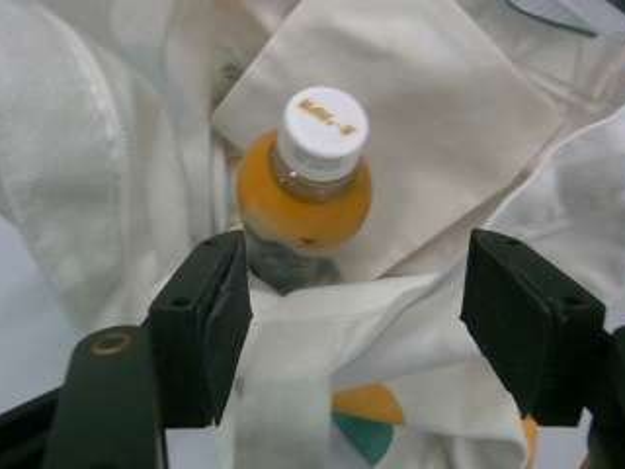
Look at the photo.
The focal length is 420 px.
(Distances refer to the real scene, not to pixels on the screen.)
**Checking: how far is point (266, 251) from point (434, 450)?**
Approx. 0.16 meters.

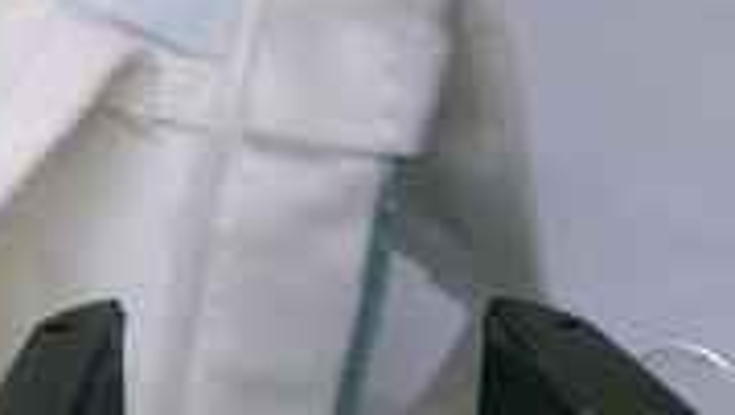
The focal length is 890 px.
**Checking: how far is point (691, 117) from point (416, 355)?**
Approx. 0.11 meters.

